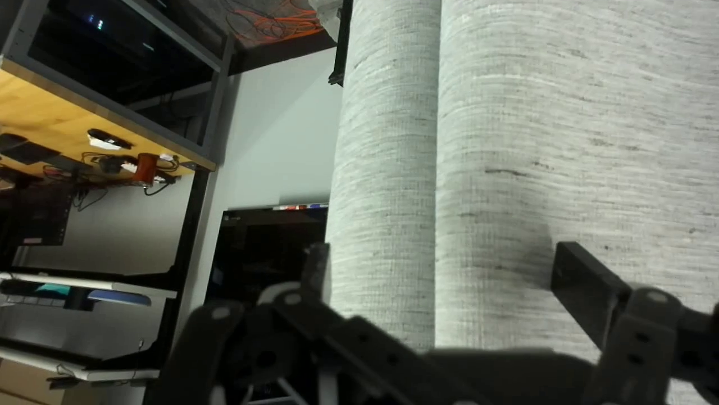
Prompt: Roughly how far is pixel (52, 196) from the wooden desk at pixel (33, 107) in the actual scene in centimetres? Roughly is fine. Return JSON.
Response: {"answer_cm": 80}

Prompt: Is the wooden desk at pixel (33, 107) less than 110 centimeters out from the lens? Return JSON.
Response: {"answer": false}

Prompt: How far off is pixel (86, 179) from whoever took this picture in centimetres? Roughly is fine. Return JSON.
Response: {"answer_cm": 210}

Prompt: What is the distance between pixel (196, 142) and pixel (546, 368), measured point to point in centimetres? Roughly is fine. Return JSON.
Response: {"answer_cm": 213}

